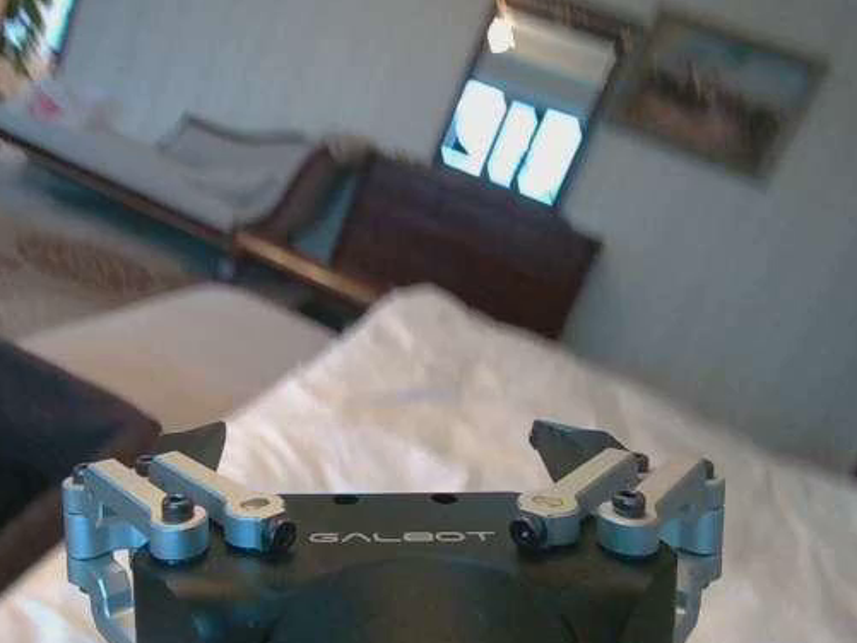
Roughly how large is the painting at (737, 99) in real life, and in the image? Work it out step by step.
Real size ≈ 80.2 cm
Edges: (631, 58), (795, 122)
Size in pixels = √((795 − 631)² + (122 − 58)²) = 176 px
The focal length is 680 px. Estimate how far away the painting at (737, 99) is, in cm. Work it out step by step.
Distance = focal length × real size ÷ size in pixels = 680 × 80.2 ÷ 176 = 309.9 cm
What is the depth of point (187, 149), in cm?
377.5
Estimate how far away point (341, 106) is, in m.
3.650
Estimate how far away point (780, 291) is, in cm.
321.5
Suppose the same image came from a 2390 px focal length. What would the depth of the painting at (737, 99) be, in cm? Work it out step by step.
Distance = focal length × real size ÷ size in pixels = 2390 × 80.2 ÷ 176 = 1089.1 cm
